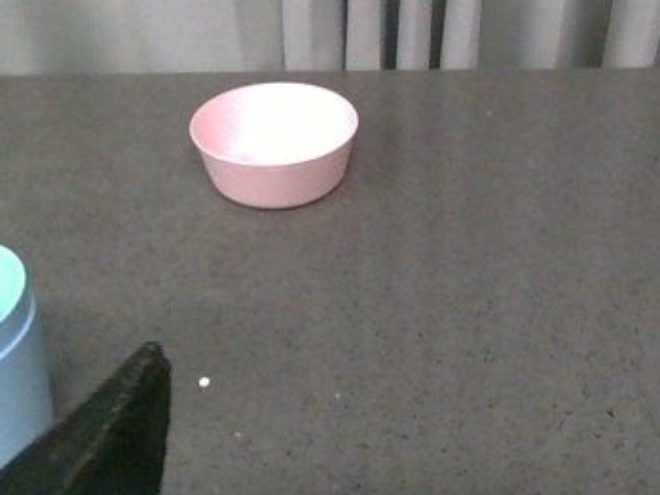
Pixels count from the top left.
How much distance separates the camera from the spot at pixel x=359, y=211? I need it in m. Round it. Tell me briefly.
0.52 metres from the camera.
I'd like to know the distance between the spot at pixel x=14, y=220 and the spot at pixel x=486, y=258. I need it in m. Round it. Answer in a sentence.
They're about 0.32 metres apart.
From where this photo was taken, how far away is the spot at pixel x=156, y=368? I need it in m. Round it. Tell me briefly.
Roughly 0.09 metres.
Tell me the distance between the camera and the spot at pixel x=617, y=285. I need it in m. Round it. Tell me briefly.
0.45 metres or so.
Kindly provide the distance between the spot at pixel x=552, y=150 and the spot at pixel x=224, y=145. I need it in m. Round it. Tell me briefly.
Around 0.26 metres, point to point.
